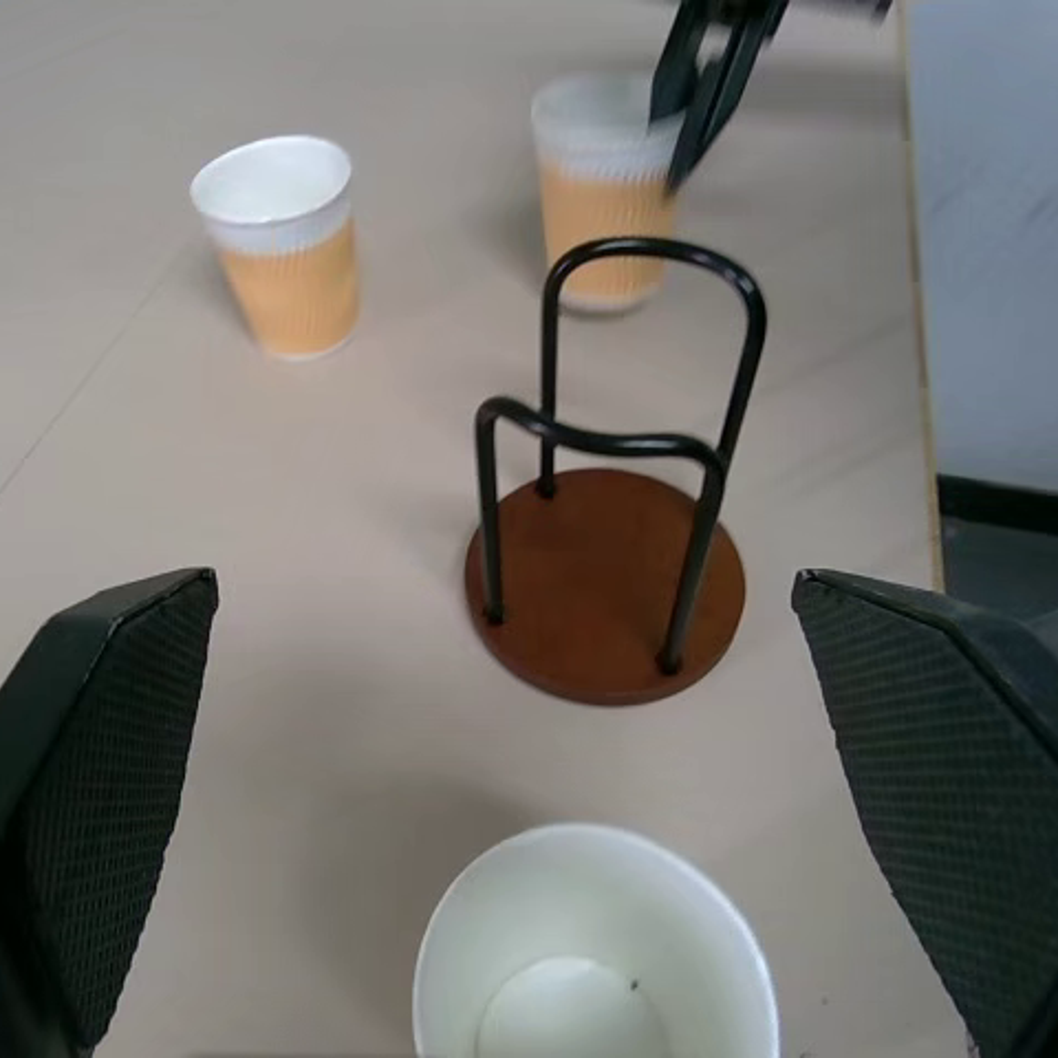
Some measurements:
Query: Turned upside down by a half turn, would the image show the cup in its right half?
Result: yes
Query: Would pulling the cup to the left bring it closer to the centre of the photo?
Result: no
